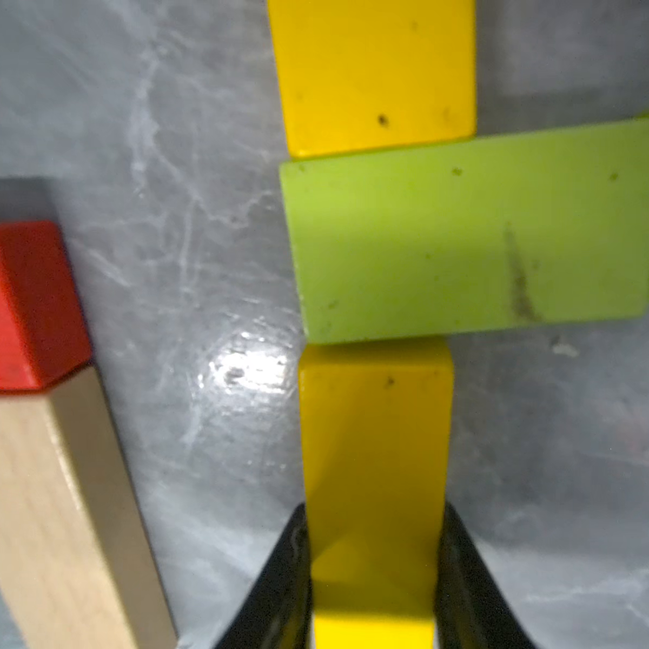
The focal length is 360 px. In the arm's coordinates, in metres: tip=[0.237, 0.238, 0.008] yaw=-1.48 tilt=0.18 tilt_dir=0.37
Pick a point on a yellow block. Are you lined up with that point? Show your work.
Yellow block: at (374, 388)
Spot straight below the gripper: (362, 525)
Offset right in the picture ≈ 0.003 m
Offset up in the picture ≈ 0.045 m
Picture right, in the arm's axes = (cos(yaw), sin(yaw)) = (cos(-1.48), sin(-1.48)) = (0.091, -0.996)
Picture up, in the arm's axes = (-sin(yaw), cos(yaw)) = (0.996, 0.091)
Move = offset right * picture right + offset up * picture up = 0.003 * (0.091, -0.996) + 0.045 * (0.996, 0.091) = (0.045, 0.001) m
New position = tip + move = (0.237, 0.238) + (0.045, 0.001) = (0.282, 0.239) m
Distance to move = sqrt(0.045^2 + 0.001^2) = 0.045 m
Lined up (within 0.02 m)? 0.045 >= 0.02, so no
